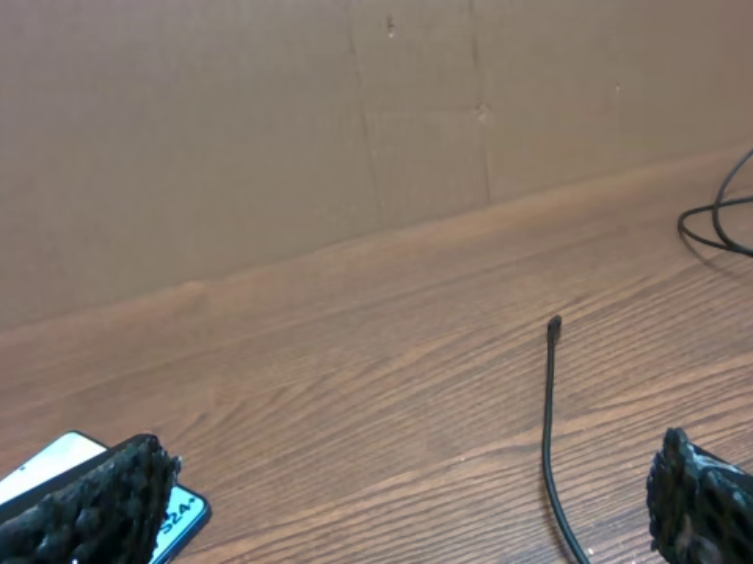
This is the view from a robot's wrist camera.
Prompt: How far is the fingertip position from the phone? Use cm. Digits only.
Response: 36.3

